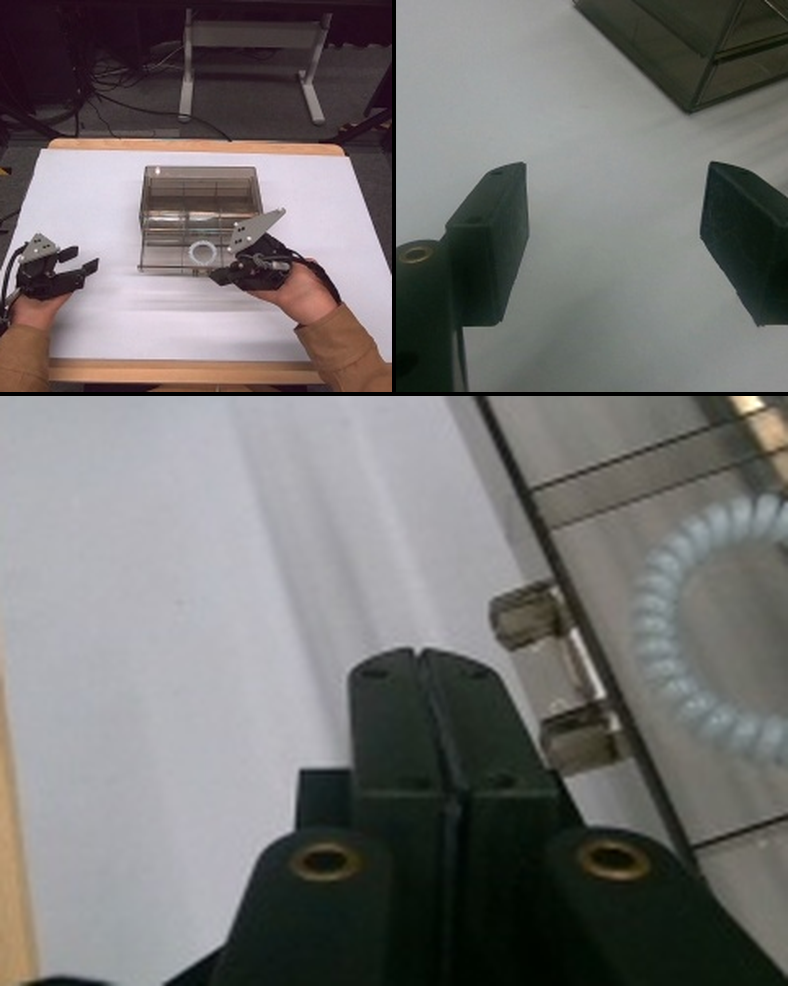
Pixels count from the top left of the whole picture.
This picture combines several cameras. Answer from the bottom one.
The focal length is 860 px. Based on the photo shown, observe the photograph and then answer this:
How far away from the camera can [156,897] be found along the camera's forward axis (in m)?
0.216

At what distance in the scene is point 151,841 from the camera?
22.1cm

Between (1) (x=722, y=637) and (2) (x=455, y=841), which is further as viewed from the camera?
(1) (x=722, y=637)

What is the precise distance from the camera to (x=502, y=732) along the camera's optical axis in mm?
89

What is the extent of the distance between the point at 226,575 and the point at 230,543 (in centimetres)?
1.1

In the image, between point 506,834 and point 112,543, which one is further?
point 112,543

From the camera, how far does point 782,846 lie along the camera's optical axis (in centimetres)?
21.7

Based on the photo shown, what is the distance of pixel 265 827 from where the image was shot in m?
0.221

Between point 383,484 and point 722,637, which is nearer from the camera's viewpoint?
point 722,637

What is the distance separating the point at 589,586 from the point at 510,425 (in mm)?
60

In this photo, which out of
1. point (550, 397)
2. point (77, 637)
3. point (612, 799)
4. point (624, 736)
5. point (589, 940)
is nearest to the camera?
point (589, 940)

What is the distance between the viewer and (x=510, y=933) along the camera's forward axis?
0.263 feet

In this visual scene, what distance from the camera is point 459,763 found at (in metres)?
0.083

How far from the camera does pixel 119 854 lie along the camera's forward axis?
8.65 inches

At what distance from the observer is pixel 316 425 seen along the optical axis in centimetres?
26.8

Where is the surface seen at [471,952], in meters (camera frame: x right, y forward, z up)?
(0.007, 0.080, -0.024)

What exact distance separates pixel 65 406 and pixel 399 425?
11.1 centimetres

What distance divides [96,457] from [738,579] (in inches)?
7.75

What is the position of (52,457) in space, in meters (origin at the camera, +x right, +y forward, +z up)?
(-0.109, 0.266, 0.075)

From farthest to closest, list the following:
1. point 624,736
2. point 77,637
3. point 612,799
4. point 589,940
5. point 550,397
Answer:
point 550,397, point 77,637, point 612,799, point 624,736, point 589,940

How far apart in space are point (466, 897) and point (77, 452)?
23.6cm

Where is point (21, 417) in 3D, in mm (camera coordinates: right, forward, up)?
(-123, 272, 90)

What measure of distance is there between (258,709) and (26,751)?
65 mm
